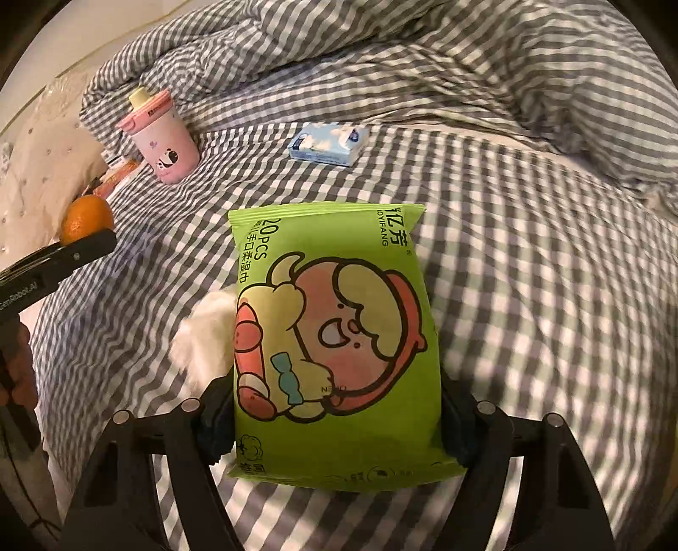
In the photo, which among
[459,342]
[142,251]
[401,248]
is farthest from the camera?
[142,251]

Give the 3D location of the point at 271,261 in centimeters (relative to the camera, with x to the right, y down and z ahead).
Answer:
(-2.7, -0.9, 10.1)

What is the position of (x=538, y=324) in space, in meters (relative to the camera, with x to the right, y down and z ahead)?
(0.121, 0.025, 0.124)

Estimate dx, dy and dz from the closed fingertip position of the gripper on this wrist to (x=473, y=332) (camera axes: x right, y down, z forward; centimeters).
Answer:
(7.5, -1.0, 0.4)

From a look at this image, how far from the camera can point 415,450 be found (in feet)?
0.234

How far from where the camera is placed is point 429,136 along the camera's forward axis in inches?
9.50

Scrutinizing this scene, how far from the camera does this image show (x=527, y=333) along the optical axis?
0.123 m

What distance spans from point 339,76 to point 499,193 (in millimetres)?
238

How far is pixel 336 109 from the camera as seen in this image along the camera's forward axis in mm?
281

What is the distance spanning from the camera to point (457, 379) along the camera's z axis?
121 mm

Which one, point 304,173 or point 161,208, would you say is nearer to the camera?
point 304,173

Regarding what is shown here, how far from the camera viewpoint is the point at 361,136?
0.783 feet

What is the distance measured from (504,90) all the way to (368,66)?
17.1cm

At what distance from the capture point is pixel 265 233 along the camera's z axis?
0.361 ft

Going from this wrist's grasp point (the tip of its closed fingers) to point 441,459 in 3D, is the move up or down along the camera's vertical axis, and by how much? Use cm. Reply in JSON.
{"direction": "down", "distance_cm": 2.3}

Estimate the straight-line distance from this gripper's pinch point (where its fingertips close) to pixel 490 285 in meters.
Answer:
0.101

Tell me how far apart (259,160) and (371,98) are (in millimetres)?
159

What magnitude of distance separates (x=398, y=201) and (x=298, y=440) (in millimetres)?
179

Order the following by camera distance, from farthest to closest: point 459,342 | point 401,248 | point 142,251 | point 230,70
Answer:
1. point 230,70
2. point 142,251
3. point 459,342
4. point 401,248

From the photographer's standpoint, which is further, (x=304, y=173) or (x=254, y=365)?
(x=304, y=173)

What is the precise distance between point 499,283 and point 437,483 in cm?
12.3

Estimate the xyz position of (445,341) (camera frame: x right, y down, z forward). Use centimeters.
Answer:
(5.9, 3.1, 13.4)

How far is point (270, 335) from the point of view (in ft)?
0.285

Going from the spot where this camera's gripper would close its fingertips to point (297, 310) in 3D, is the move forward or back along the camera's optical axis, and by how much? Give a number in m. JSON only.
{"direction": "back", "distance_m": 0.039}

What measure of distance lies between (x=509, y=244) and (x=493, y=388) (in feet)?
0.337

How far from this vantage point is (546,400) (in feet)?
0.330
